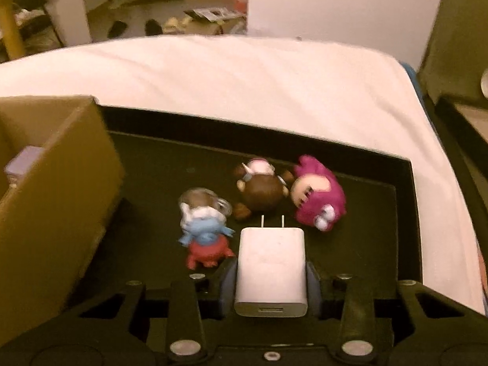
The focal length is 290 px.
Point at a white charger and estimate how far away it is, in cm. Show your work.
Position in the image: (270, 268)
Endpoints: (271, 227), (271, 317)
Size in the image = 317 − 227 = 90 px
Physical size ≈ 4.1 cm
Depth = focal length × physical size ÷ size in the image = 290 × 4.1 ÷ 90 = 13.2 cm
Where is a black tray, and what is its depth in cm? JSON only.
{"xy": [382, 186], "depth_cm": 24.3}
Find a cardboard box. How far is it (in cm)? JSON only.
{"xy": [48, 186], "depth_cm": 12.2}
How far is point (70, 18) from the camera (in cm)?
110.9
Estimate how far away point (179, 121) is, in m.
0.261
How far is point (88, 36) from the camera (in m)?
1.306
